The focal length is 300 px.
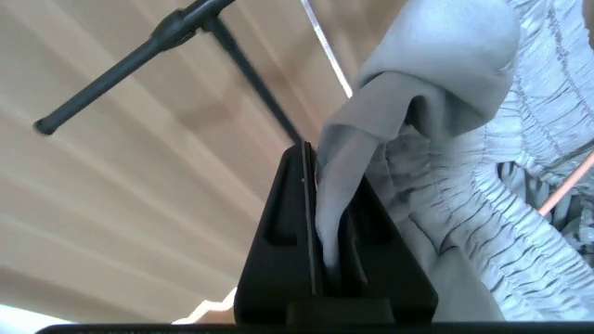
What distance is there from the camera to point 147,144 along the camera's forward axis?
2.399 feet

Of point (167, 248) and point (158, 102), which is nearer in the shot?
point (158, 102)

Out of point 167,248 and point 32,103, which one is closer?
point 32,103

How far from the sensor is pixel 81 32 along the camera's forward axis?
0.555 meters

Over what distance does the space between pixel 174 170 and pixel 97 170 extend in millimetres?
181

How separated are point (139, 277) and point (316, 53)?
3.229 ft

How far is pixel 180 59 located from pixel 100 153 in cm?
32.4

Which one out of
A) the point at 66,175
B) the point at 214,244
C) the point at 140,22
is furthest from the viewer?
the point at 214,244

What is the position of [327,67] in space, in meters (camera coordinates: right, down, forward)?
(0.075, -0.224, 0.680)

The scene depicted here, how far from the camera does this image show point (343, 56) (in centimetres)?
66.7

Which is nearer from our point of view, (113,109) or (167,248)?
(113,109)

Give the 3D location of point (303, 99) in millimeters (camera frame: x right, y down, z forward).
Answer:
(25, -165, 744)

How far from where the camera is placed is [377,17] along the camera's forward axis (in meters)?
0.636

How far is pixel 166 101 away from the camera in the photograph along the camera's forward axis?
2.190ft

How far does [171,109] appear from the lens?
2.236 feet

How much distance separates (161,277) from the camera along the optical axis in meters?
1.111

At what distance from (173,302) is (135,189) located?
0.667 metres

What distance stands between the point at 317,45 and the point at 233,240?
695 mm

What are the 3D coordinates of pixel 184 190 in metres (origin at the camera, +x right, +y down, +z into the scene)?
(-0.308, 0.067, 0.852)

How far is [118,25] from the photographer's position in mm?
557

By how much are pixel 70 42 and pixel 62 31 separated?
2.0cm

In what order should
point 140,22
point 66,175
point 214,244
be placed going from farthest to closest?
point 214,244 → point 66,175 → point 140,22

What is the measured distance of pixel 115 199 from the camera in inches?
32.55
